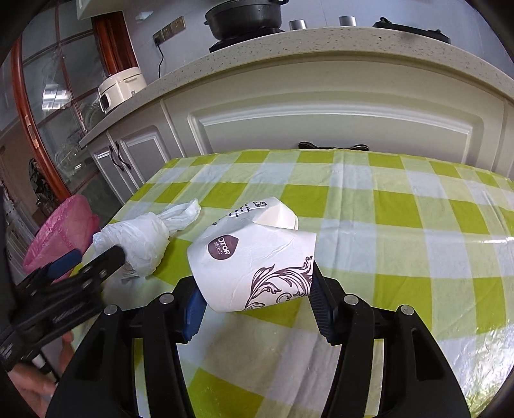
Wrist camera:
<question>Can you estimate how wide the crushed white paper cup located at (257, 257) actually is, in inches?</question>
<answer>Just about 2.5 inches.</answer>
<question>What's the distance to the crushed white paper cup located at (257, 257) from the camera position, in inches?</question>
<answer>The depth is 3.6 inches.</answer>
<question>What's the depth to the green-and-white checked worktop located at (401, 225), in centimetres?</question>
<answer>16.3 centimetres or so.</answer>
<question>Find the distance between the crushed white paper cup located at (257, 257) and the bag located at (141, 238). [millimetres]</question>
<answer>Roughly 145 millimetres in a straight line.</answer>
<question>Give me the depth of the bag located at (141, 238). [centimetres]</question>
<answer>Close to 17.6 centimetres.</answer>
